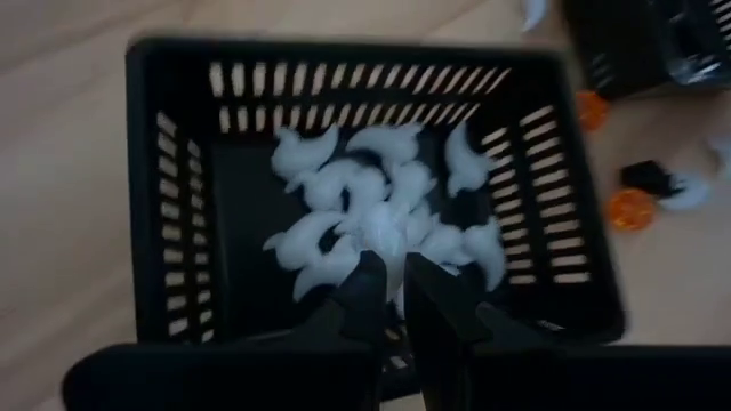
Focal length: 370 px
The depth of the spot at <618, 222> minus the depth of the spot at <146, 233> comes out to 0.112 meters.
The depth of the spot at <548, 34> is 0.221 meters.
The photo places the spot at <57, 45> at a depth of 0.147 meters.
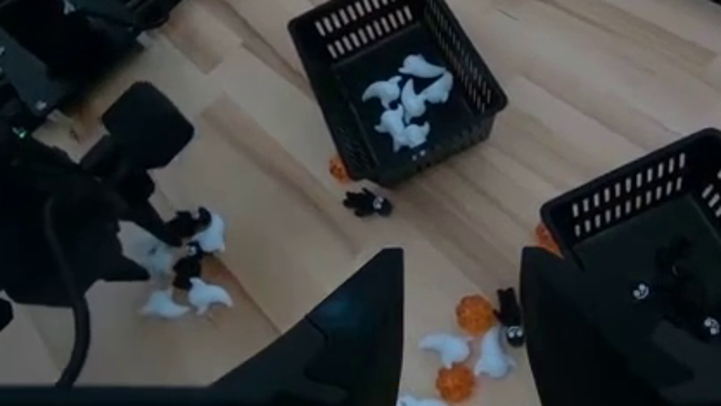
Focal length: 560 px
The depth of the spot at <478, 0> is 0.457 meters.
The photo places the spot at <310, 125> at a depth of 0.458 meters.
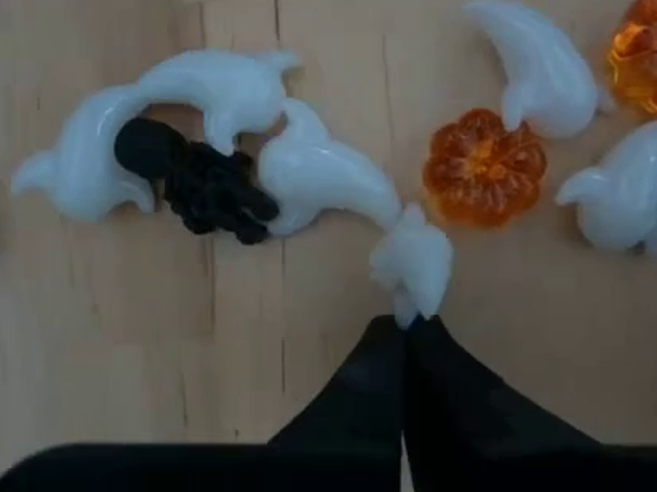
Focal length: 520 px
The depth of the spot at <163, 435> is 0.108 meters.
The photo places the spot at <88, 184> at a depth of 0.098 meters.
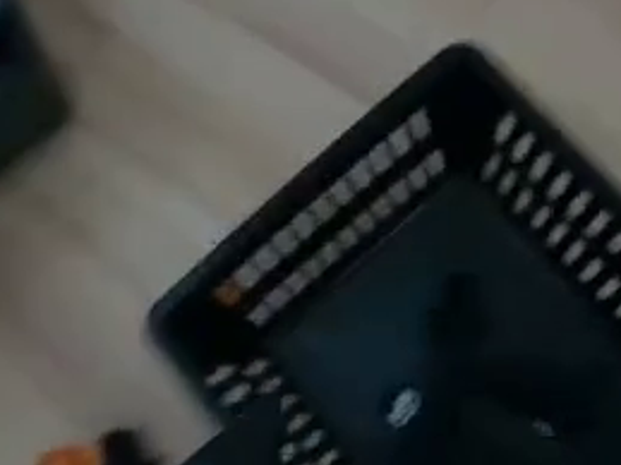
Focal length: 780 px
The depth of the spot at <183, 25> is 0.283 meters.
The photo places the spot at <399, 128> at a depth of 0.212 meters.
